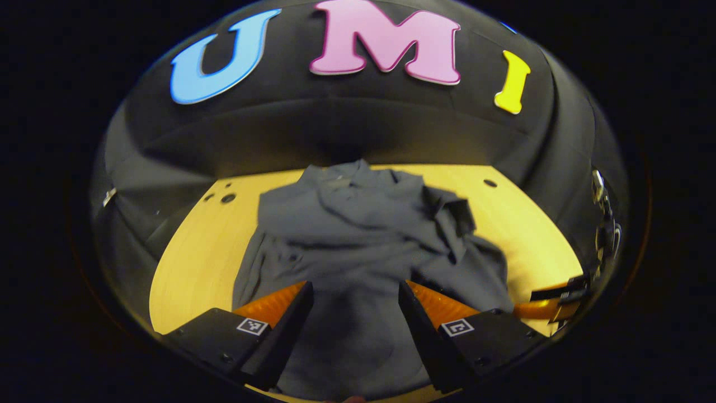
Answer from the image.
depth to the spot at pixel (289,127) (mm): 392
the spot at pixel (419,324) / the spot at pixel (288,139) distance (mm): 496
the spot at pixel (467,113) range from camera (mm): 373
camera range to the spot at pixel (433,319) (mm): 75
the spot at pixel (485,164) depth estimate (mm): 570
